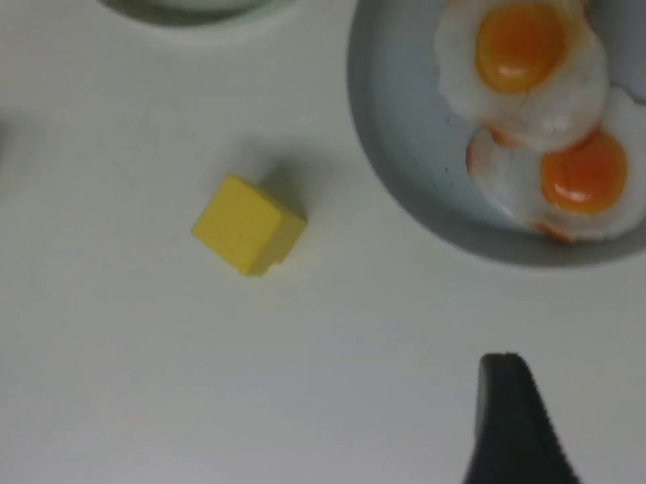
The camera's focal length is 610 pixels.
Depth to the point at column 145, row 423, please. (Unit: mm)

335

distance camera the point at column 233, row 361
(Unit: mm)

323

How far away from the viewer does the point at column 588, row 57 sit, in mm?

263

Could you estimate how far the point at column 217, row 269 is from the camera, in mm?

330

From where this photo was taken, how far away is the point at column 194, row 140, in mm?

339

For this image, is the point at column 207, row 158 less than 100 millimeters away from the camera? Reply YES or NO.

NO

